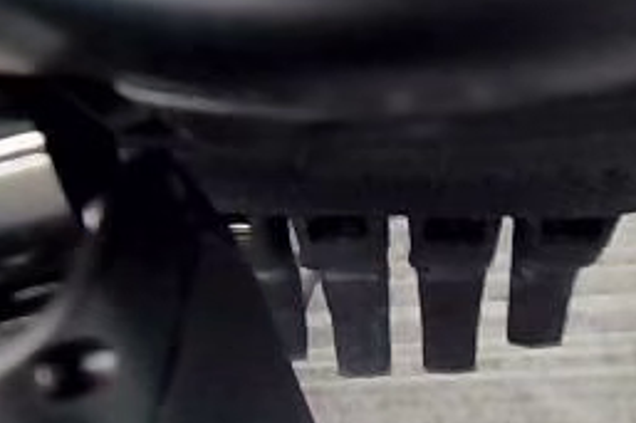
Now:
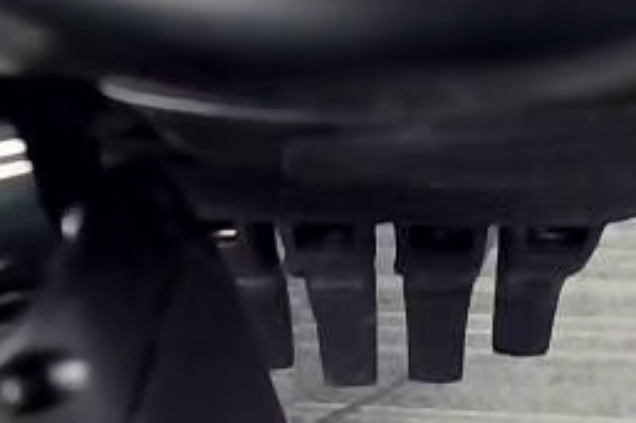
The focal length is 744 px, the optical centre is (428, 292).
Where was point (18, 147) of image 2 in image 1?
moved
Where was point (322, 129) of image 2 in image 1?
on the gripper
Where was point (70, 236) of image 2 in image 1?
on the gripper
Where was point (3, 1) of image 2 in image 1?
on the gripper
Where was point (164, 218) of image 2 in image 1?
on the gripper
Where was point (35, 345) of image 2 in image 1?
on the gripper
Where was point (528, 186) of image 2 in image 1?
on the gripper
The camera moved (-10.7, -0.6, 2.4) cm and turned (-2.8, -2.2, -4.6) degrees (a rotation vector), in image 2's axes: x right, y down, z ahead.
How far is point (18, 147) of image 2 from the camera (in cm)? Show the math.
Same point in image 1: it moved, so can't triangulate
Estimated depth ≈ 5.0 cm
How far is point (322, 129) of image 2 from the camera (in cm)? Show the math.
Same point in image 1: it moves with the camera, so can't triangulate
Estimated depth ≈ 6.1 cm
